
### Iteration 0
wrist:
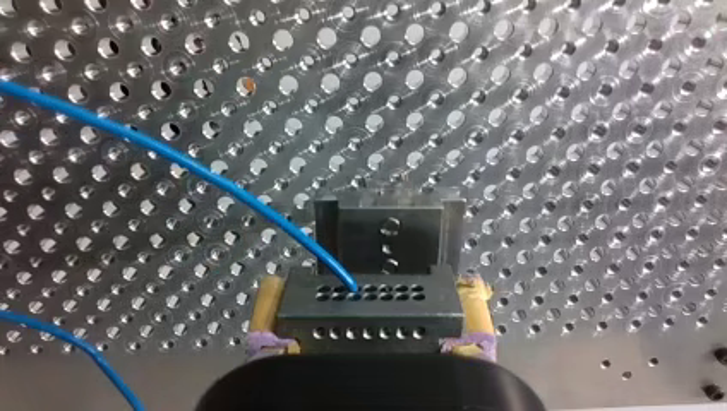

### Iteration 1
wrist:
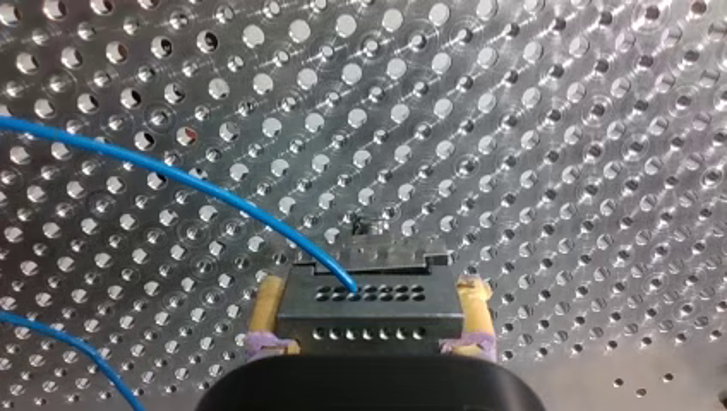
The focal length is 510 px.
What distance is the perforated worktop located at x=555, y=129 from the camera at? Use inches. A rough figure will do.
10
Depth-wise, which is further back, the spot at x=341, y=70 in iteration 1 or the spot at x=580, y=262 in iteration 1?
spot at x=580, y=262 in iteration 1
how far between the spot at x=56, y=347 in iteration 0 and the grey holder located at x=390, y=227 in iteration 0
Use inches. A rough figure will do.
11
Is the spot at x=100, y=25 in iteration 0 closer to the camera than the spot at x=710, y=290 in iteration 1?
yes
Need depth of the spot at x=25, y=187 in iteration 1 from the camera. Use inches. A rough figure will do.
10
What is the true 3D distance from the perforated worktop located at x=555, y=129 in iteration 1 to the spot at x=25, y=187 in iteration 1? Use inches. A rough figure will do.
11
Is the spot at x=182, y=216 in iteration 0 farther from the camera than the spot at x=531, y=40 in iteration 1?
yes
